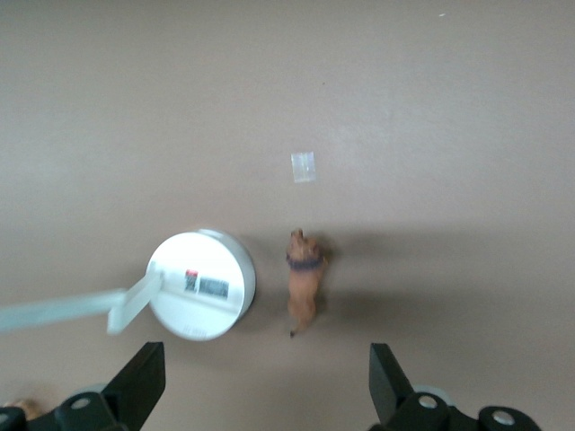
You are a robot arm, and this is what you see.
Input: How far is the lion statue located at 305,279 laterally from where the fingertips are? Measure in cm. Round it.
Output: Right 2 centimeters.
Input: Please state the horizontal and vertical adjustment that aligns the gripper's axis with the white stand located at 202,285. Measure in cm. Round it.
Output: Left 8 centimeters, down 3 centimeters.
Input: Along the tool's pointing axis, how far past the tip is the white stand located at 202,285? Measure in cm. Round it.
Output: 21 centimeters.
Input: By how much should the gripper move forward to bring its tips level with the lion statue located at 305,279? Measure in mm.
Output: 154 millimeters.
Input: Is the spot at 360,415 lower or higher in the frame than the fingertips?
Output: Lower.
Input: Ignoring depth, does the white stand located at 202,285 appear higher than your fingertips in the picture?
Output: Yes.
